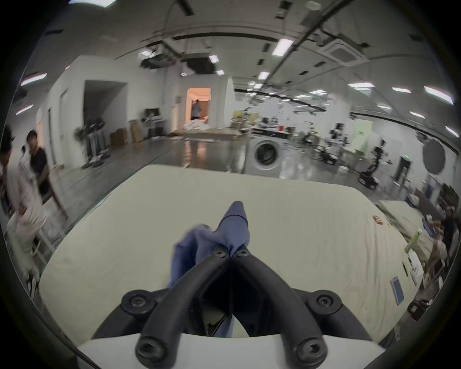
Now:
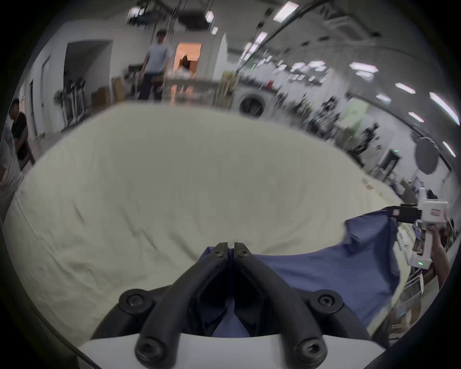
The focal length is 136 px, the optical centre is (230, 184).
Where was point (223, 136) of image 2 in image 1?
[253, 215]
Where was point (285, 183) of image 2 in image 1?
[304, 255]
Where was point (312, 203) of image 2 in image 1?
[324, 266]
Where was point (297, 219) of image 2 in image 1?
[312, 283]
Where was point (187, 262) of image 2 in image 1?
hidden
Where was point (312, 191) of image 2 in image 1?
[324, 255]
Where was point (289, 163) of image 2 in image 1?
[307, 232]
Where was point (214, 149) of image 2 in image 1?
[249, 233]
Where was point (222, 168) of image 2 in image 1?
[258, 252]
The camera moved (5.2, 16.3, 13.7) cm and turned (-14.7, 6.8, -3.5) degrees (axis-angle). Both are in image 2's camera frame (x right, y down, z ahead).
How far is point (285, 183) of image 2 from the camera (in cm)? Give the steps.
Same point in image 1: (304, 255)
Lens distortion: too large to triangulate
Depth ≈ 36.4 cm
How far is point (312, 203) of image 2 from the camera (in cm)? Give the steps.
Same point in image 1: (324, 266)
Lens distortion: too large to triangulate
Depth ≈ 33.2 cm
